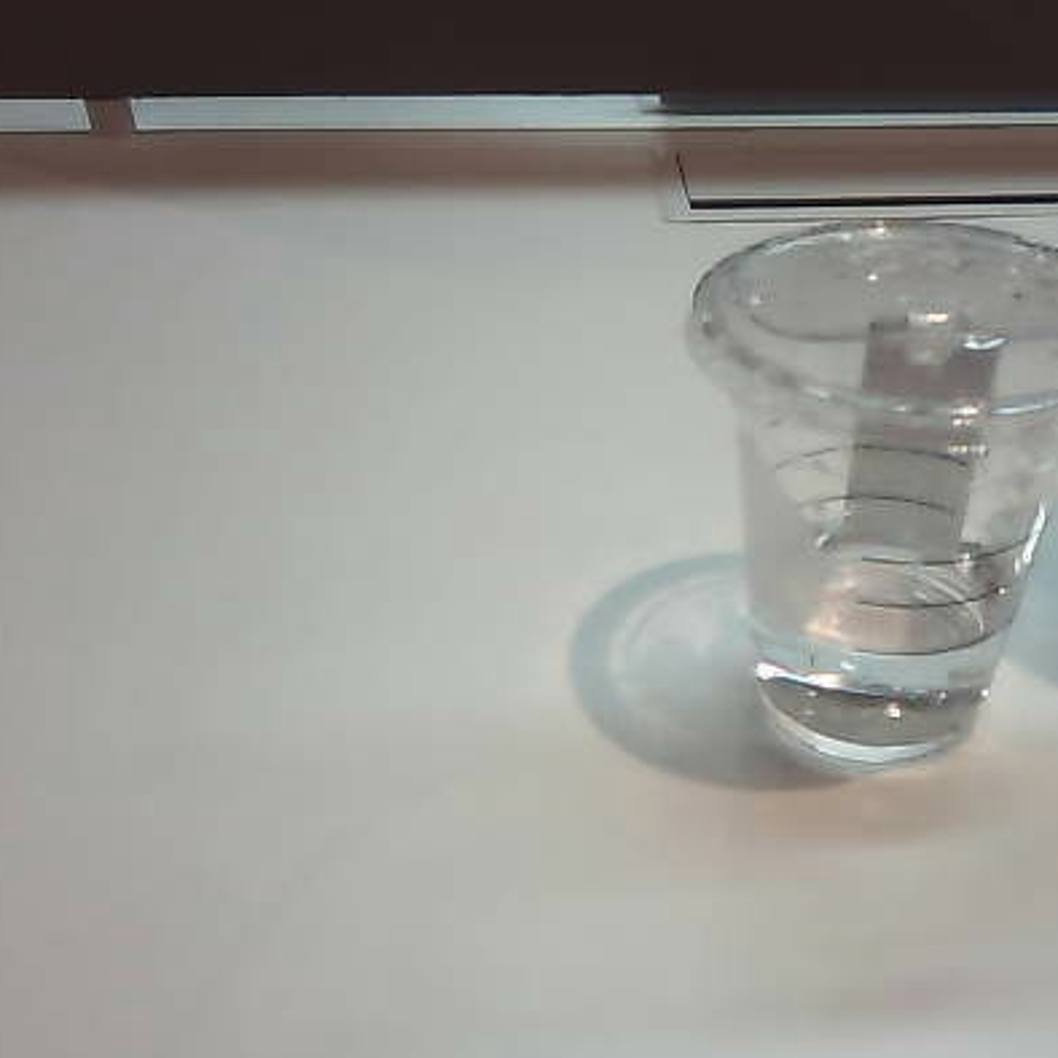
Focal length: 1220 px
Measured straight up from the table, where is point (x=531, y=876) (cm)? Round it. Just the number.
0

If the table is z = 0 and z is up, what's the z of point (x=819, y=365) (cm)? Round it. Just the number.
10

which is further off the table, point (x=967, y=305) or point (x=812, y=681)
point (x=967, y=305)

